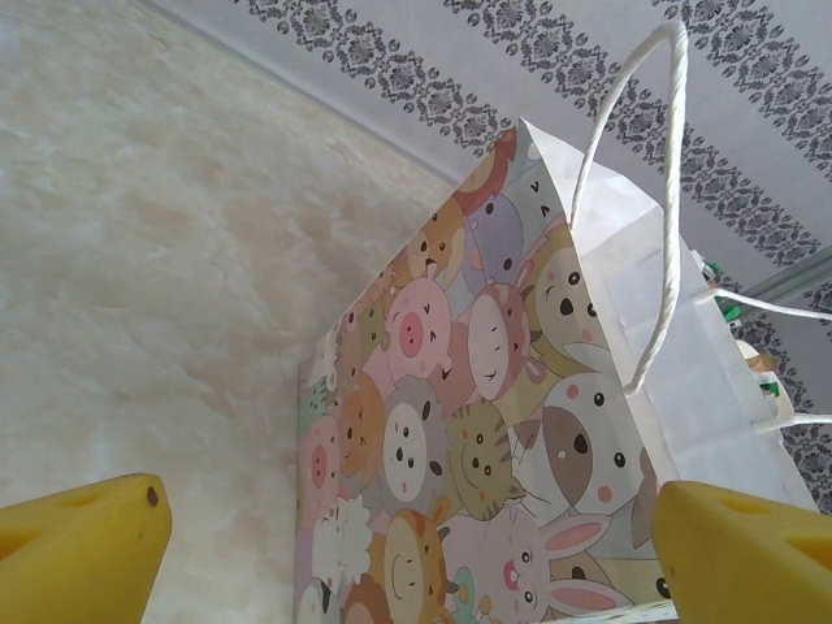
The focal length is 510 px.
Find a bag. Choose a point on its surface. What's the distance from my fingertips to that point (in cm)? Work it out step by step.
Where the fingertips would meet: at (411, 503), depth ≈ 9.4 cm
Bag: at (484, 467), depth ≈ 21.7 cm
Ahead = object depth - fingertip depth = 21.7 - 9.4 = 12.3 cm
Right of the fingertips ≈ 3.2 cm
Down from the fingertips ≈ 3.0 cm
Distance = sqrt(ahead^2 + right^2 + down^2) = sqrt(12.3^2 + 3.2^2 + 3.0^2) = 13.1 cm
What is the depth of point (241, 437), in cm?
36.5
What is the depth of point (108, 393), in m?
0.329
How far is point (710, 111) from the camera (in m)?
0.668
